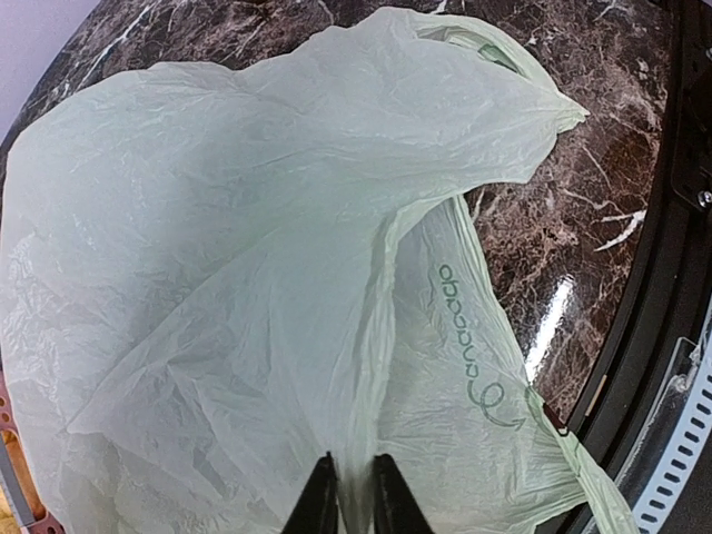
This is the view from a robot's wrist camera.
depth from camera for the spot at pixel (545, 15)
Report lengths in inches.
10.1 in

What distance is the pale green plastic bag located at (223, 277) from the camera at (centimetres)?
19.2 cm

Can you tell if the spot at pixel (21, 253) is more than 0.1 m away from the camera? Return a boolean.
True

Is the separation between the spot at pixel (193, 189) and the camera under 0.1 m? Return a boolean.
False

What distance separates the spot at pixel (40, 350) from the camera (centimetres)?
18.3 cm

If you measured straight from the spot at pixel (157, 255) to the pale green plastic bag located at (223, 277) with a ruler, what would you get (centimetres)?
3.9 cm

